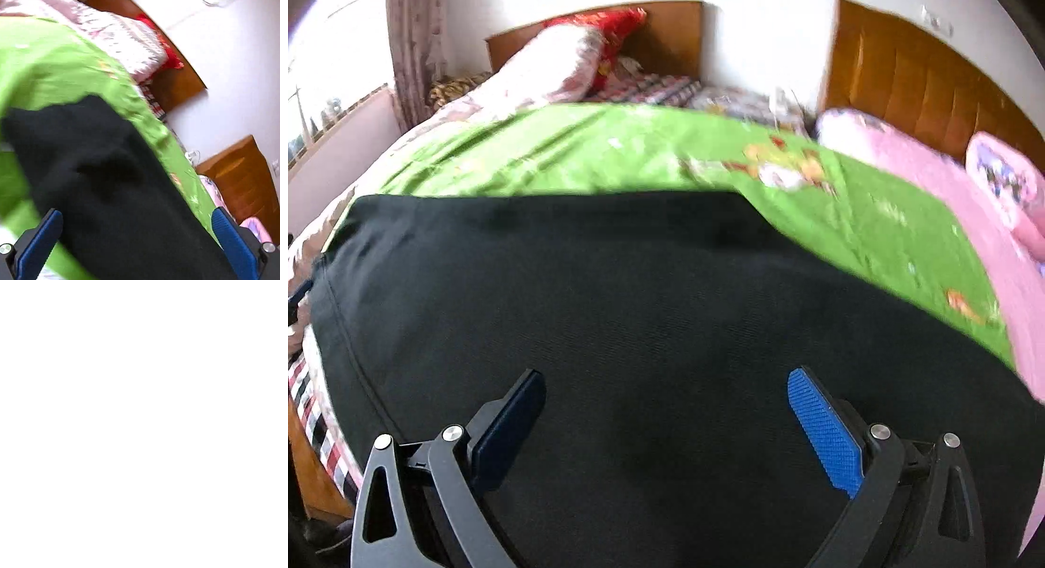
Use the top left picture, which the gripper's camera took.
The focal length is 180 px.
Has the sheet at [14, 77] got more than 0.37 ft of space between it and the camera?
yep
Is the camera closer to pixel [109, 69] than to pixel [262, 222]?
yep
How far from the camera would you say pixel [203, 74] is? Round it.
5 ft
